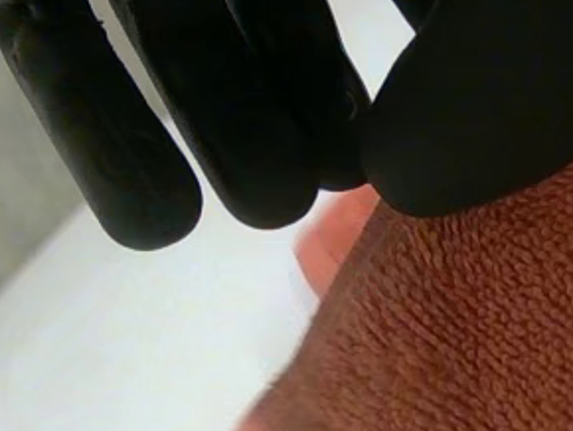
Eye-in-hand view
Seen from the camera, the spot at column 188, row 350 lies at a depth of 0.386 meters.
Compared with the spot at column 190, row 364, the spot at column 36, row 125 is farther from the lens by 0.269 meters.
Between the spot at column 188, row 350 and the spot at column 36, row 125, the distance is 0.331 meters.
